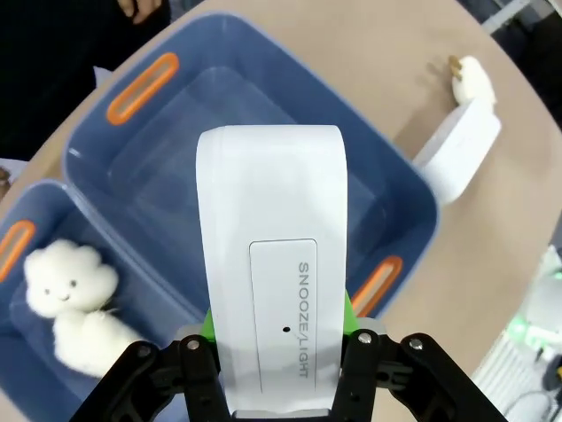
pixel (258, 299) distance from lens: 10.5 centimeters.
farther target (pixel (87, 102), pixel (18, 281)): Pixel (87, 102).
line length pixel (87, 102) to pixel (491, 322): 57.2 centimeters.
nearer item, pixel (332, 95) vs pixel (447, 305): Pixel (332, 95).
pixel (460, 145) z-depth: 32.4 centimeters.
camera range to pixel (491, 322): 34.9 centimeters.
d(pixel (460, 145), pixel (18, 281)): 50.6 centimeters.
